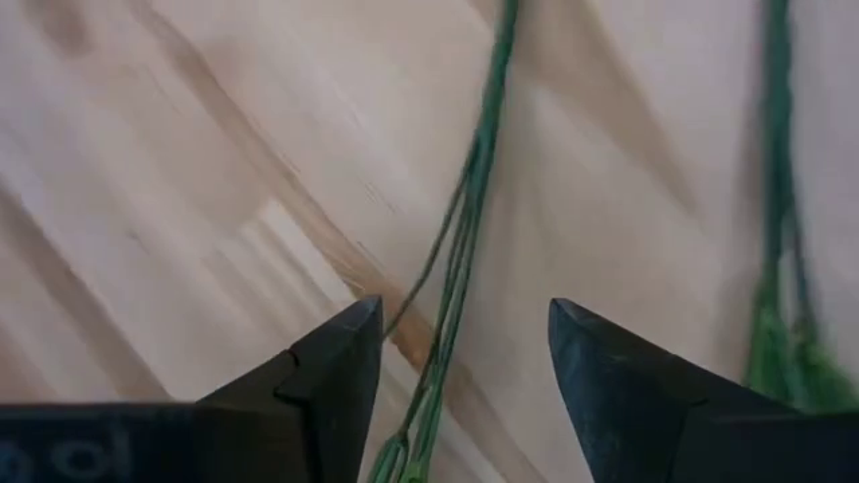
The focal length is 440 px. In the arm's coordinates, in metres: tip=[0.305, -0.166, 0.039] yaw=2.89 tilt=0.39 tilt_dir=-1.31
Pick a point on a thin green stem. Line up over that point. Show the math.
Thin green stem: at (462, 230)
Going straight down, the gripper lands at: (485, 300)
Offset right in the picture ≈ -0.008 m
Offset up in the picture ≈ 0.024 m
Picture right, in the arm's axes = (cos(yaw), sin(yaw)) = (cos(2.89), sin(2.89)) = (-0.969, 0.249)
Picture up, in the arm's axes = (-sin(yaw), cos(yaw)) = (-0.249, -0.969)
Move = offset right × picture right + offset up × picture up = -0.008 × (-0.969, 0.249) + 0.024 × (-0.249, -0.969) = (0.002, -0.025) m
Target = tip + move = (0.305, -0.166) + (0.002, -0.025) = (0.307, -0.191) m
Distance to move = √(0.002² + (-0.025)²) = 0.025 m
Lined up already (within 0.02 m)? 0.025 ≥ 0.02, so no
